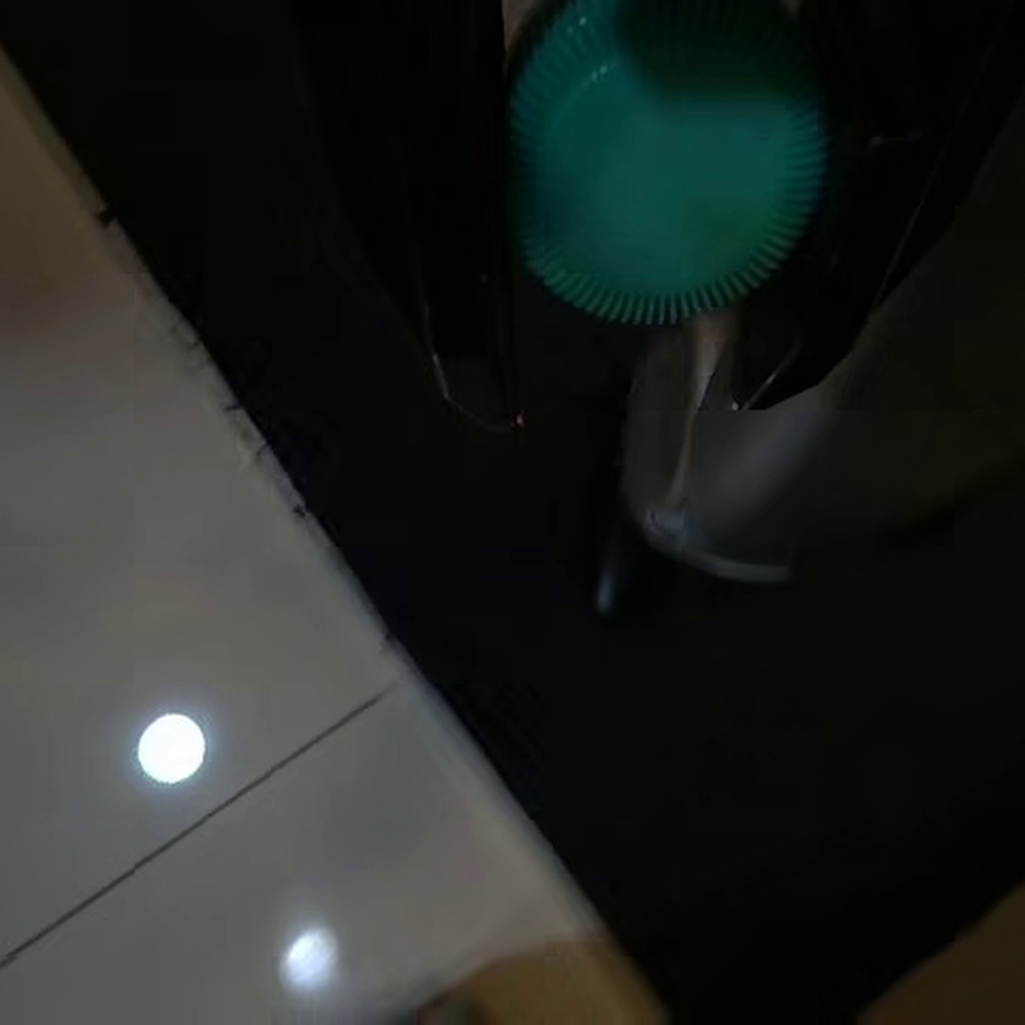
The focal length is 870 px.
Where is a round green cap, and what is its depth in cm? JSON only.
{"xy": [669, 182], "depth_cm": 8.0}
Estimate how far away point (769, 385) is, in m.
0.095
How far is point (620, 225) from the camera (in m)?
0.083
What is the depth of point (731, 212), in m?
0.082
